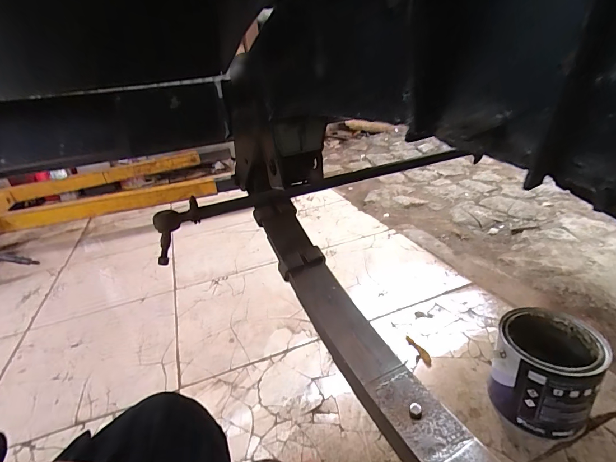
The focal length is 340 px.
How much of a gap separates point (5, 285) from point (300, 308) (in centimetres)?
93.7

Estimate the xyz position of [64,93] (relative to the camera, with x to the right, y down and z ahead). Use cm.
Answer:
(-32.3, -18.2, 45.1)

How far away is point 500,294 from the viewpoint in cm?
86.9

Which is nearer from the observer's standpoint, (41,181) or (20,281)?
(20,281)

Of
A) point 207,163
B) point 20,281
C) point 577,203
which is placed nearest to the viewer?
point 20,281

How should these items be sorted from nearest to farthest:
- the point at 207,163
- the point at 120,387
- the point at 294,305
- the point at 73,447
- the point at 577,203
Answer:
the point at 73,447 → the point at 120,387 → the point at 294,305 → the point at 577,203 → the point at 207,163

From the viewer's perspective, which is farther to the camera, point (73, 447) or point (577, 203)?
point (577, 203)

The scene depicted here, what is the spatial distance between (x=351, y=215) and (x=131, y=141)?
945 millimetres

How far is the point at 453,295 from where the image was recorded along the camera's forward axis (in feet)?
2.88

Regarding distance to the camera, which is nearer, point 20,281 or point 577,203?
point 20,281

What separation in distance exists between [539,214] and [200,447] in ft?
4.11

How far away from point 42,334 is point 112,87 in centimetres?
73.2

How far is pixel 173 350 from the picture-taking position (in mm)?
803

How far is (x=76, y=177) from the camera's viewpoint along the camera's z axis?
1.58 meters

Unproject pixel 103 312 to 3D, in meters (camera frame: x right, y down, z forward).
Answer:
(-0.564, 0.224, 0.937)

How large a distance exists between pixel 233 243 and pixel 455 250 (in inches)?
29.21

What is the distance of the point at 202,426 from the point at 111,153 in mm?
429

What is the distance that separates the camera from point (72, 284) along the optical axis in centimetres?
106.6

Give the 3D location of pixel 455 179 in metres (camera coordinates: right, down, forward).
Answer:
(0.677, -0.238, 1.560)

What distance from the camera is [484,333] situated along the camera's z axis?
0.75 meters

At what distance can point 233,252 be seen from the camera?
1159 millimetres

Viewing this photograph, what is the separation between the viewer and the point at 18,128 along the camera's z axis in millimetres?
488

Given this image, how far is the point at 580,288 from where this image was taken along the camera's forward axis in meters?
0.80
